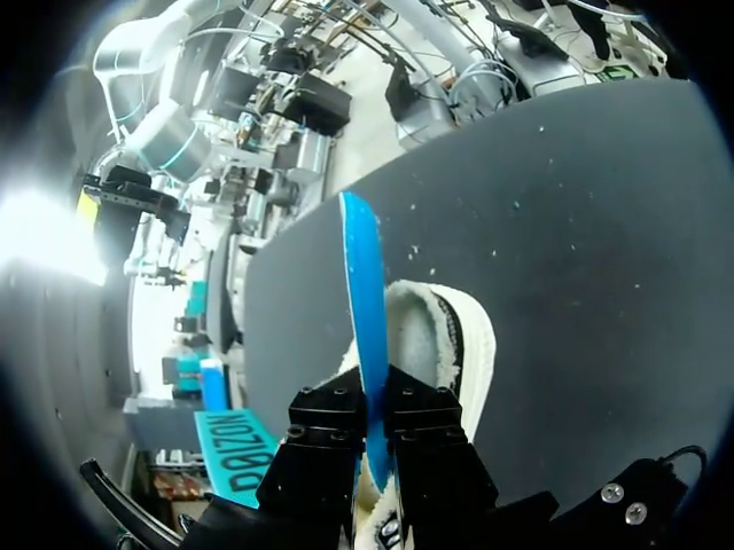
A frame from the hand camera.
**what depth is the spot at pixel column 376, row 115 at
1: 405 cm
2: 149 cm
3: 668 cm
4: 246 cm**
2

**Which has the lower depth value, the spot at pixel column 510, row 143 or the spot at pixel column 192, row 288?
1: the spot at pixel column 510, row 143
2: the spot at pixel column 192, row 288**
1

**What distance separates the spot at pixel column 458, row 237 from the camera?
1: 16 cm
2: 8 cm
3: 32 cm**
1

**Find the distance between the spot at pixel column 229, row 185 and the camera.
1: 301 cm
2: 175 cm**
1

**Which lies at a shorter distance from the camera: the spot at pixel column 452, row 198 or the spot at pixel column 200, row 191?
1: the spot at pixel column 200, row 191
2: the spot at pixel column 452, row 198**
2

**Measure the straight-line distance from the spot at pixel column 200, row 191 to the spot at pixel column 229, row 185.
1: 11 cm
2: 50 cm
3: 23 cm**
2

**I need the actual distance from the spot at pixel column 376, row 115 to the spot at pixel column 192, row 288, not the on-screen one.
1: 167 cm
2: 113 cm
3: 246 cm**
3

